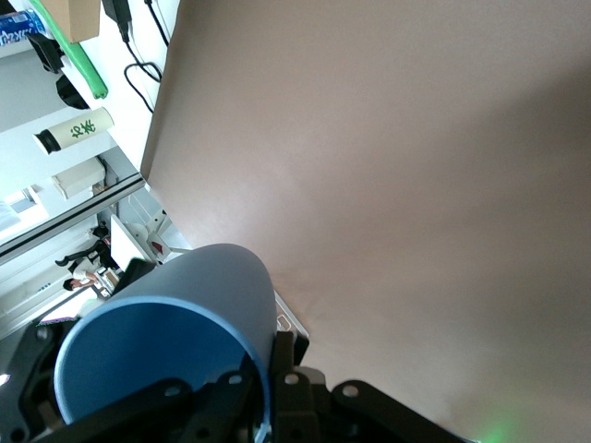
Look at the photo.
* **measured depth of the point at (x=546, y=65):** 11.1 inches.
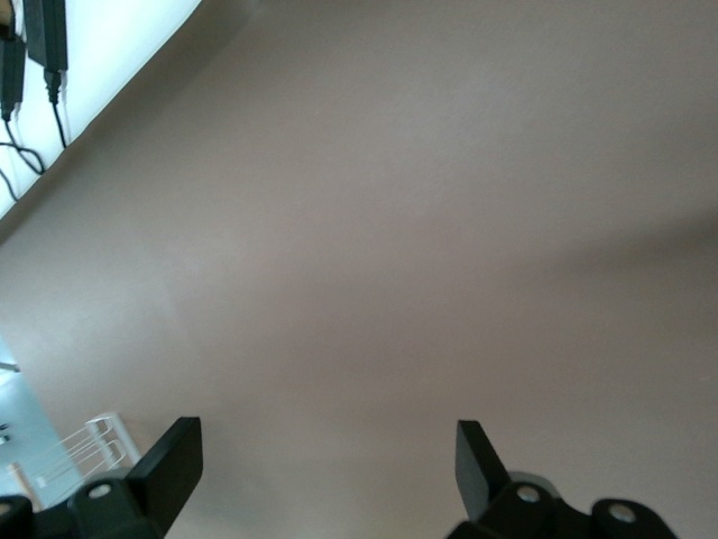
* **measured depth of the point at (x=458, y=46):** 13.9 inches.
